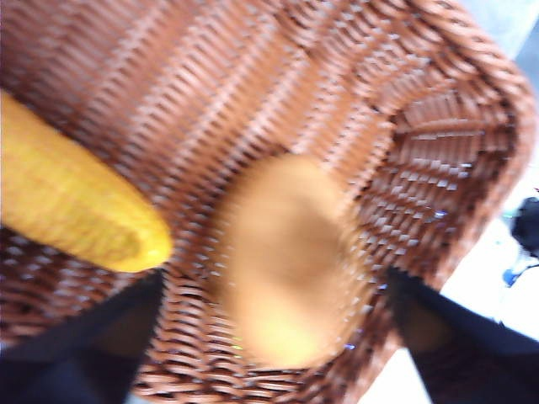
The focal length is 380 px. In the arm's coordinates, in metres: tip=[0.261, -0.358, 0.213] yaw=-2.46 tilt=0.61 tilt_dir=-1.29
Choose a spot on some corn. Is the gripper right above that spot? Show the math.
Corn: at (76, 193)
Going straight down, the gripper lands at: (244, 279)
Gap right in the image ≈ -0.074 m
Gap up in the image ≈ 0.037 m
Image right, in the arm's axes = (cos(yaw), sin(yaw)) = (cos(-2.46), sin(-2.46)) = (-0.777, -0.630)
Image up, in the arm's axes = (-sin(yaw), cos(yaw)) = (0.630, -0.777)
Move = gap right * image right + gap up * image up = -0.074 * (-0.777, -0.630) + 0.037 * (0.630, -0.777) = (0.081, 0.018) m
Target = tip + move = (0.261, -0.358) + (0.081, 0.018) = (0.342, -0.340) m
Distance to move = sqrt(0.081^2 + 0.018^2) = 0.083 m
Lined up (within 0.02 m)? 0.083 >= 0.02, so no
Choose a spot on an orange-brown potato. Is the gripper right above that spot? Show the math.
Orange-brown potato: at (290, 261)
Going straight down, the gripper lands at: (244, 279)
Gap right in the image ≈ 0.025 m
Gap up in the image ≈ 0.010 m
Image right, in the arm's axes = (cos(yaw), sin(yaw)) = (cos(-2.46), sin(-2.46)) = (-0.777, -0.630)
Image up, in the arm's axes = (-sin(yaw), cos(yaw)) = (0.630, -0.777)
Move = gap right * image right + gap up * image up = 0.025 * (-0.777, -0.630) + 0.010 * (0.630, -0.777) = (-0.013, -0.024) m
Target = tip + move = (0.261, -0.358) + (-0.013, -0.024) = (0.248, -0.382) m
Distance to move = sqrt((-0.013)^2 + (-0.024)^2) = 0.027 m
Lined up (within 0.02 m)? 0.027 >= 0.02, so no
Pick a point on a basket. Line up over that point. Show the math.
Basket: at (420, 126)
Going straight down, the gripper lands at: (244, 279)
Gap right in the image ≈ 0.107 m
Gap up in the image ≈ 0.090 m
Image right, in the arm's axes = (cos(yaw), sin(yaw)) = (cos(-2.46), sin(-2.46)) = (-0.777, -0.630)
Image up, in the arm's axes = (-sin(yaw), cos(yaw)) = (0.630, -0.777)
Move = gap right * image right + gap up * image up = 0.107 * (-0.777, -0.630) + 0.090 * (0.630, -0.777) = (-0.026, -0.137) m
Target = tip + move = (0.261, -0.358) + (-0.026, -0.137) = (0.235, -0.495) m
Distance to move = sqrt((-0.026)^2 + (-0.137)^2) = 0.139 m
Already lined up (within 0.02 m)? 0.139 >= 0.02, so no
